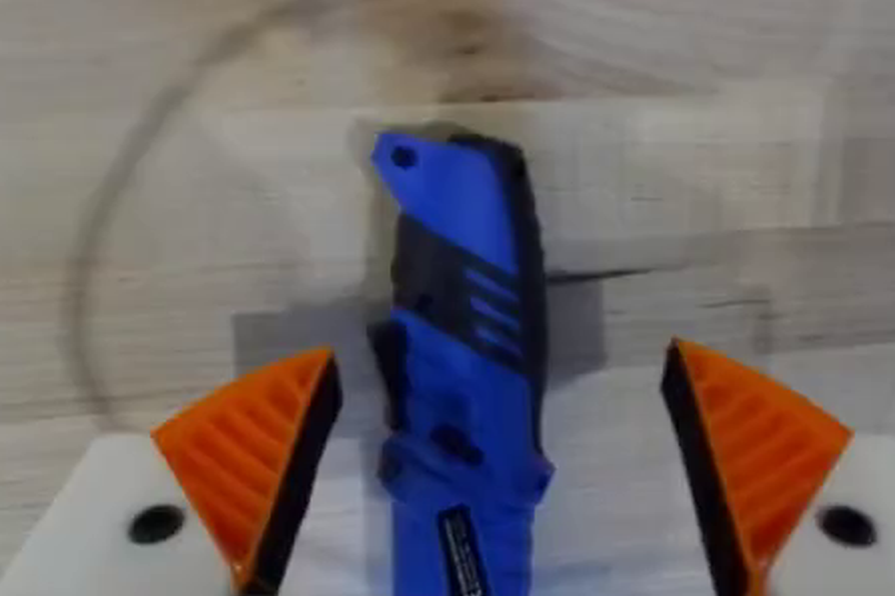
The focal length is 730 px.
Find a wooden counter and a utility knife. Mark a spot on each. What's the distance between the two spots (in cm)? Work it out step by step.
Wooden counter: at (13, 213), depth: about 21.8 cm
Utility knife: at (455, 419), depth: about 21.5 cm
Offset across the image: about 14.5 cm
Depth offset = 21.8 - 21.5 = 0.3 cm
Straight-line distance = sqrt(offset across the image^2 + depth offset^2) = sqrt(14.5^2 + 0.3^2) = 14.5 cm
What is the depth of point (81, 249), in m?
0.223
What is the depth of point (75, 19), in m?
0.208
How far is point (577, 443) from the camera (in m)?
0.269
